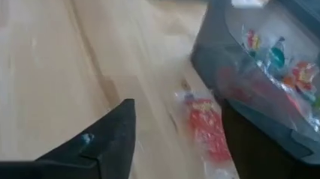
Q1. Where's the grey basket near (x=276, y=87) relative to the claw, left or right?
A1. Right.

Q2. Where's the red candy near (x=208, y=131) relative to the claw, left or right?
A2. Right.

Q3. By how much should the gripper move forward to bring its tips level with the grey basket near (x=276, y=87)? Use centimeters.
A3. That'd be 4.9 cm.

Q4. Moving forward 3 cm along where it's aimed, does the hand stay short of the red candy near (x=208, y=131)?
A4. yes

